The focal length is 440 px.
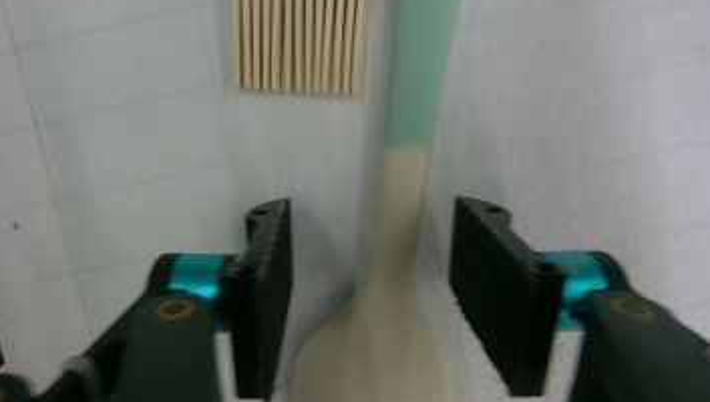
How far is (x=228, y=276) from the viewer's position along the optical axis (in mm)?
65

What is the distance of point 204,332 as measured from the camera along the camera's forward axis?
59 millimetres

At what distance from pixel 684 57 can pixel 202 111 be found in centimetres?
11.7

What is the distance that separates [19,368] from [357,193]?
10.4 cm

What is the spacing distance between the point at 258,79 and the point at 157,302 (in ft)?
0.195

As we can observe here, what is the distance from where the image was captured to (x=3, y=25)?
0.105 m

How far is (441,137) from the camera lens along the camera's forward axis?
0.109 m

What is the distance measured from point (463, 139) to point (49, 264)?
112 millimetres

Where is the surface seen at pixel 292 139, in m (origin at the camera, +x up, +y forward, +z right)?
(0.015, 0.109, -0.016)

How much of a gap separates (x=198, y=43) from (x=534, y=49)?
8.2cm

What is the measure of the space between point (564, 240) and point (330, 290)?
0.196ft

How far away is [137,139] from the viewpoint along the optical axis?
0.354ft

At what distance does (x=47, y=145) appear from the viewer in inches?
4.24

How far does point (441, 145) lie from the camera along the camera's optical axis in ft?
0.360

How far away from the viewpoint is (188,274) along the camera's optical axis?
0.072 m

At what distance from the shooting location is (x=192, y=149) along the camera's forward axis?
4.27 inches

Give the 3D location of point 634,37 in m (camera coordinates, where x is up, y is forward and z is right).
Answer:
(0.039, 0.109, 0.066)

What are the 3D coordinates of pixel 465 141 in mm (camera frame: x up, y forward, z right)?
(14, 110, 27)
